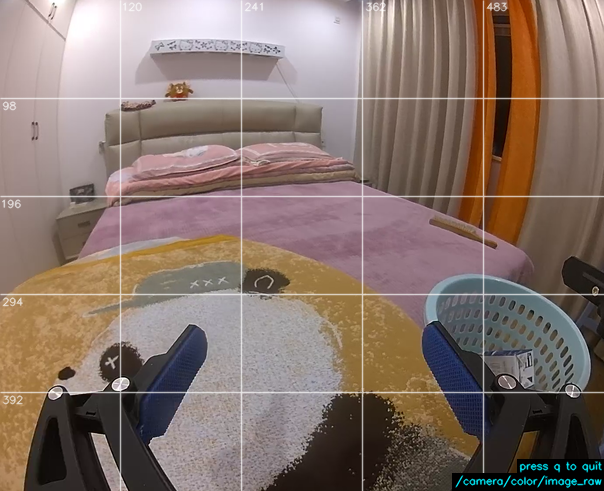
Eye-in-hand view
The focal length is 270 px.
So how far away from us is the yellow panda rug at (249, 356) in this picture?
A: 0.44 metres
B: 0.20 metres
B: 0.20 metres
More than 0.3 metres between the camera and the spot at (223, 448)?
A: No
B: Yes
A: No
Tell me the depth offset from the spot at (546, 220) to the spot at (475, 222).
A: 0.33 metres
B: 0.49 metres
B: 0.49 metres
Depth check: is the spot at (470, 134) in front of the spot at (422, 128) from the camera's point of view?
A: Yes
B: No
A: Yes
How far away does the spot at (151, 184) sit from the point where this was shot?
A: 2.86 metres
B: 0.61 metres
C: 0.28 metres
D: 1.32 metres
D: 1.32 metres
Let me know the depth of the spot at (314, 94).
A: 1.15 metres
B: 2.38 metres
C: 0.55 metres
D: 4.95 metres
B: 2.38 metres
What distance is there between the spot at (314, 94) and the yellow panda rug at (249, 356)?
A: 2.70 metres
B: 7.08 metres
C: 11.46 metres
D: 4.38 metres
A: 2.70 metres
